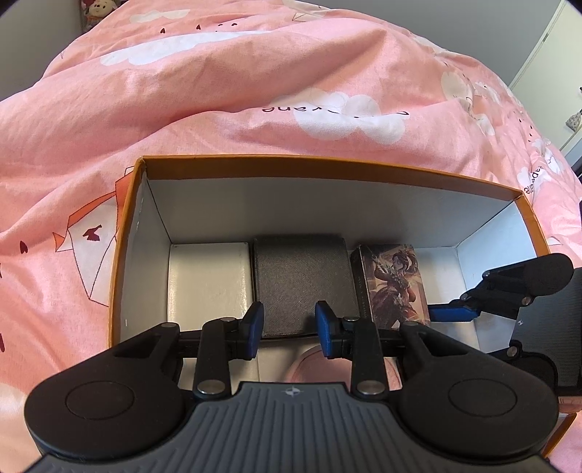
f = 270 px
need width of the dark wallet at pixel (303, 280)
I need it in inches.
Approx. 2.8 in.

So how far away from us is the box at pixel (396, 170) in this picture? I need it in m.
Approx. 0.146 m.

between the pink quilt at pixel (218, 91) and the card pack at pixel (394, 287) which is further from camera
The pink quilt.

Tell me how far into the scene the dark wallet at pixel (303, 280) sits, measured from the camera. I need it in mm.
Approx. 190 mm.

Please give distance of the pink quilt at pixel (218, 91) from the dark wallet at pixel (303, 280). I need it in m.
Approx. 0.205 m.

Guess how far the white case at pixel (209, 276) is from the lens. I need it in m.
Approx. 0.182 m.

